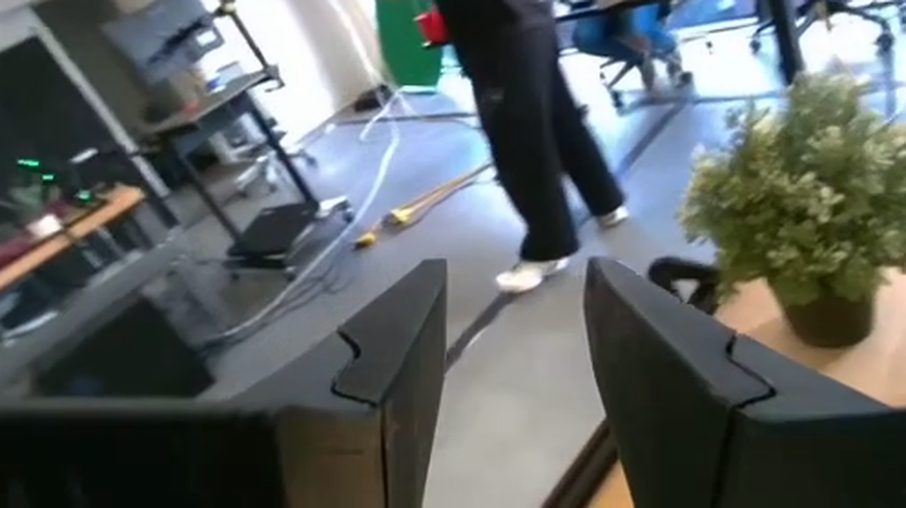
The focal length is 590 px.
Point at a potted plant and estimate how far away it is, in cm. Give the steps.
Position in the image: (826, 208)
Edge pixels: (775, 109), (871, 291)
Size in the image = sqrt((871 - 775)**2 + (291 - 109)**2) = 206 px
Physical size ~ 13.9 cm
Distance = focal length * physical size / size in the image = 590 * 13.9 / 206 = 39.8 cm
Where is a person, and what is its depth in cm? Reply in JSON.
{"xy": [498, 53], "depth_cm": 186.8}
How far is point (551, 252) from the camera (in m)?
2.31
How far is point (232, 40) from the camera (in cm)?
348.7
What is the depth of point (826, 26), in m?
2.97
